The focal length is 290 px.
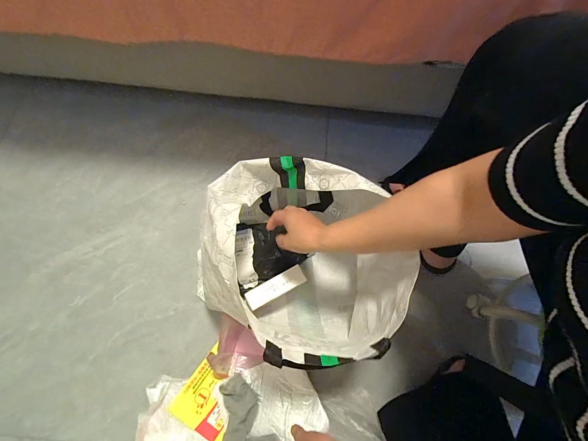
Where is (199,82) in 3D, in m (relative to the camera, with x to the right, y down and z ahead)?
(-0.209, -0.305, 0.643)

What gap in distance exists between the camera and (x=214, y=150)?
0.741 meters

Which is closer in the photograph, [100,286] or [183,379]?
[183,379]

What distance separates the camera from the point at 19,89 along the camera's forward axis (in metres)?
0.762

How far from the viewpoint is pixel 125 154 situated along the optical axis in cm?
73.0

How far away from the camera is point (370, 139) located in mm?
752

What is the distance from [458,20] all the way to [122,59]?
0.600 meters

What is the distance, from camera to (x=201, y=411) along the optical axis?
1.780ft

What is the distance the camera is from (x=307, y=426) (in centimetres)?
52.1

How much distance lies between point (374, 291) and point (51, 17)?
714 mm

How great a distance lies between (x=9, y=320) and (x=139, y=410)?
13.47 inches

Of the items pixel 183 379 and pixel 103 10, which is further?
pixel 183 379

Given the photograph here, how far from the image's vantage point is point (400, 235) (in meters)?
0.364

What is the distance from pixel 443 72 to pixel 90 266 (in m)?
0.825

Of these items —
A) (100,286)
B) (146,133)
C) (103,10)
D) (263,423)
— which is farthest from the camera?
(146,133)

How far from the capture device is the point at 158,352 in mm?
596

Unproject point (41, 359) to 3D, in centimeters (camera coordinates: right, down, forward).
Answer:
(-51.5, 28.2, 59.3)

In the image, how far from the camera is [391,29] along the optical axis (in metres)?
0.446

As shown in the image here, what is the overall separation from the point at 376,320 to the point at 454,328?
25.5 cm

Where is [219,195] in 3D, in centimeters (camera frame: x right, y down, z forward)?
(-13.2, -4.4, 51.5)

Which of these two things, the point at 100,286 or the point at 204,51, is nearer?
the point at 204,51

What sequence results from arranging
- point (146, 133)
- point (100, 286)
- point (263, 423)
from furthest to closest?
point (146, 133), point (100, 286), point (263, 423)

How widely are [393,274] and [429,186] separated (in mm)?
191
